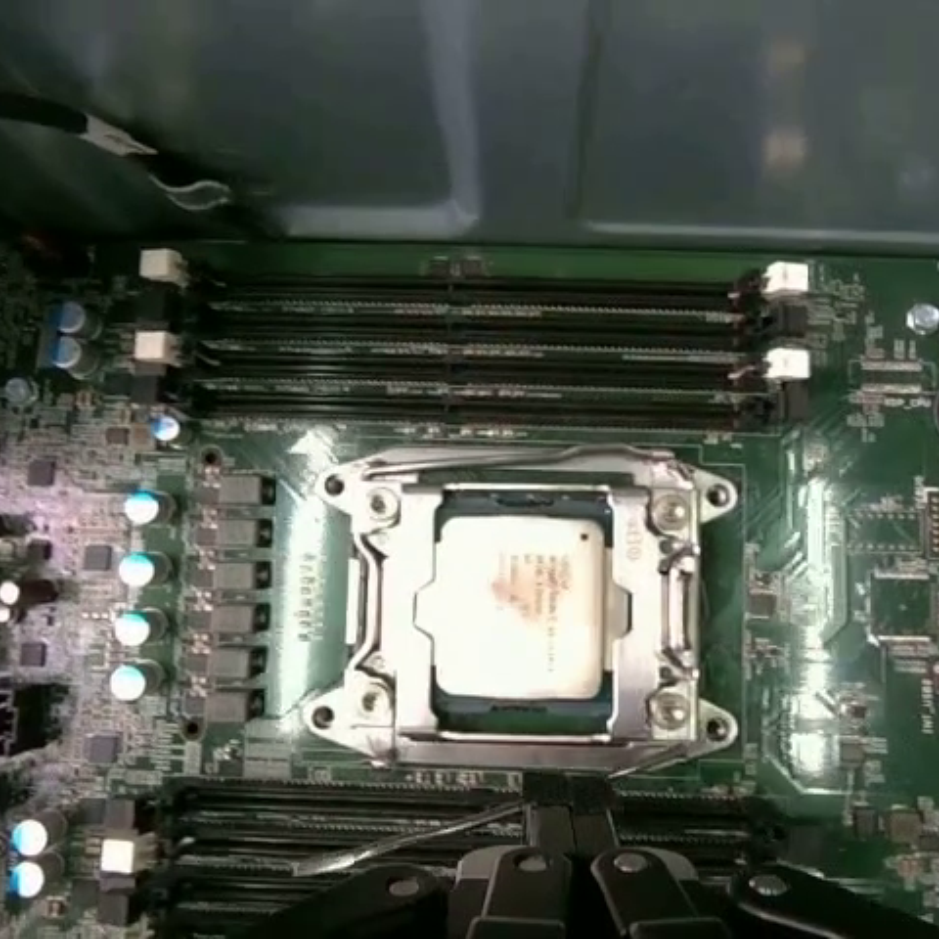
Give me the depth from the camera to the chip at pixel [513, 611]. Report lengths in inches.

7.1

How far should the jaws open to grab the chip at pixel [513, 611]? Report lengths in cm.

4.3

